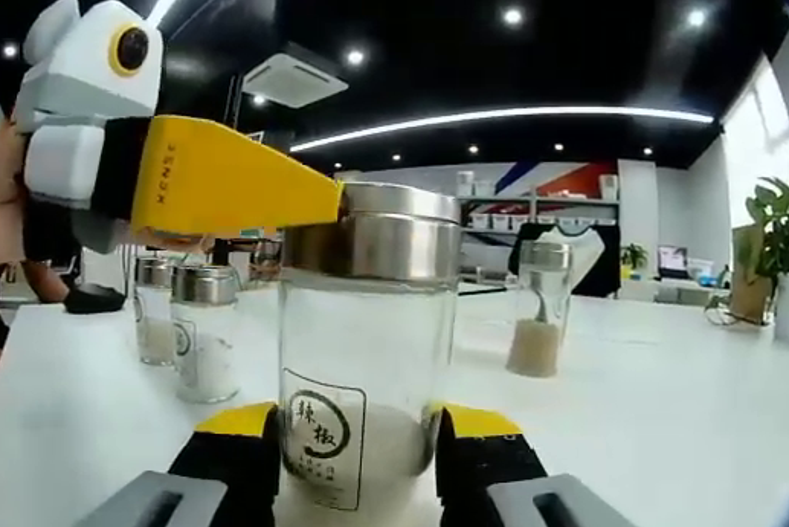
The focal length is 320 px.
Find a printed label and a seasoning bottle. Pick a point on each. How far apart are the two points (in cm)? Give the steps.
Printed label: pixel (322, 442), depth ≈ 8.3 cm
Seasoning bottle: pixel (365, 355), depth ≈ 8.0 cm
Gap in the image plane ≈ 3.1 cm
Depth gap = 8.3 − 8.0 = 0.3 cm
Straight-line distance = √(gap in the image plane² + depth gap²) = √(3.1² + 0.3²) = 3.1 cm
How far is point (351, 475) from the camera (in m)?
0.081
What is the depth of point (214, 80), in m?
0.645
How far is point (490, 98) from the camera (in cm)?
359.9
